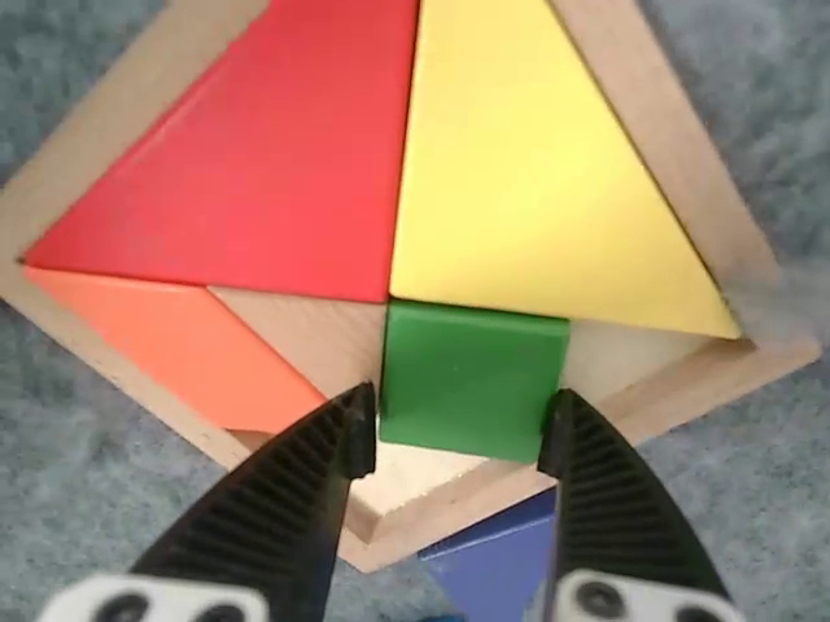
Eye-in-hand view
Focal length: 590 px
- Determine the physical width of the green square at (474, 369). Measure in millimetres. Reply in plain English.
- It's about 35 mm across.
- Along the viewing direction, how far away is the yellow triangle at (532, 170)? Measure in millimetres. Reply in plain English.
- Approximately 101 mm.
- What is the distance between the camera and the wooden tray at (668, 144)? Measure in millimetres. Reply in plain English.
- It's 99 mm away.
